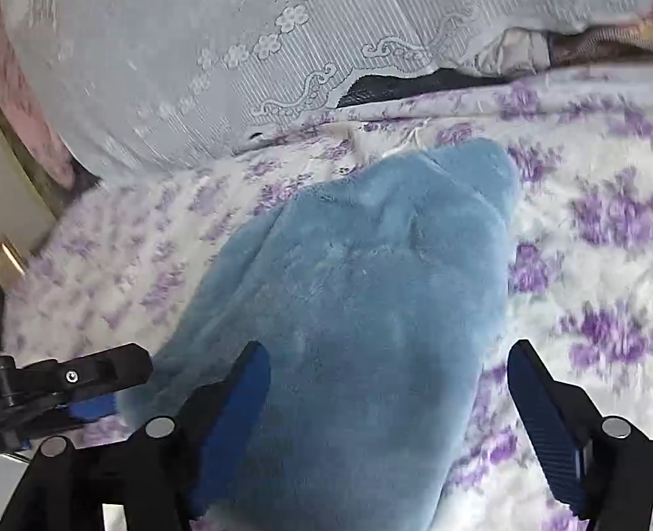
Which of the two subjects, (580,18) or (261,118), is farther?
(261,118)

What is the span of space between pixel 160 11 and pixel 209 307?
1.949 feet

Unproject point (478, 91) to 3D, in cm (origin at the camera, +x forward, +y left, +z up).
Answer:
(33.7, -14.1, 16.6)

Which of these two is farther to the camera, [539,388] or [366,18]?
[366,18]

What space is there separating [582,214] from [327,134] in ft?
1.08

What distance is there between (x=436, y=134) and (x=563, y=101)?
12.2 cm

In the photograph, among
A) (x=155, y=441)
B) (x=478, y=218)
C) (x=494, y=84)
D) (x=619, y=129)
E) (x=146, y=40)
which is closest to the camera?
(x=155, y=441)

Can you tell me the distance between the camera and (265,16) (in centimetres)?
50.0

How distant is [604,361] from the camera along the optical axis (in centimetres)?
16.1

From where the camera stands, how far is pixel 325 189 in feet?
0.79

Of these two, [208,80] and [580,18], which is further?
[208,80]

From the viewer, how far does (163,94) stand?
0.67m

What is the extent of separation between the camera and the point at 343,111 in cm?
46.3

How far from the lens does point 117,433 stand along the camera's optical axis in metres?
0.27

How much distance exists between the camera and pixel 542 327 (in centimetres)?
19.4

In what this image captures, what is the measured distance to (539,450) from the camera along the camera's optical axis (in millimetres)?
79

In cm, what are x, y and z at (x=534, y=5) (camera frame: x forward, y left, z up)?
(33.2, -21.9, 28.9)

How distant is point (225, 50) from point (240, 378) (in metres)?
0.61

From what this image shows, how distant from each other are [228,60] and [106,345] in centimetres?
45.8

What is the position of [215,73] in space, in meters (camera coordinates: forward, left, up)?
(0.601, 0.196, 0.313)

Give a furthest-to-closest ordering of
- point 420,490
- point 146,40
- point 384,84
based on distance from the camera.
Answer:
point 146,40 > point 384,84 > point 420,490

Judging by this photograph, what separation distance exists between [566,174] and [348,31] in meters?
0.37

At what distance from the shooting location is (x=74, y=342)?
1.378 feet
